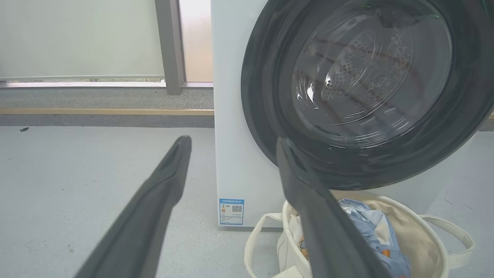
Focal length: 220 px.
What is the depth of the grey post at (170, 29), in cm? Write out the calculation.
Real size ≈ 12.6 cm
Edge pixels: (158, 31), (181, 29)
Size in pixels = √((181 - 158)² + (31 - 29)²) = 23 px
Distance = focal length × real size / size in pixels = 220 × 12.6 / 23 = 120.5 cm
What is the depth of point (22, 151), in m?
1.021
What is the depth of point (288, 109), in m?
0.462
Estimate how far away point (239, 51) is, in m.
0.399
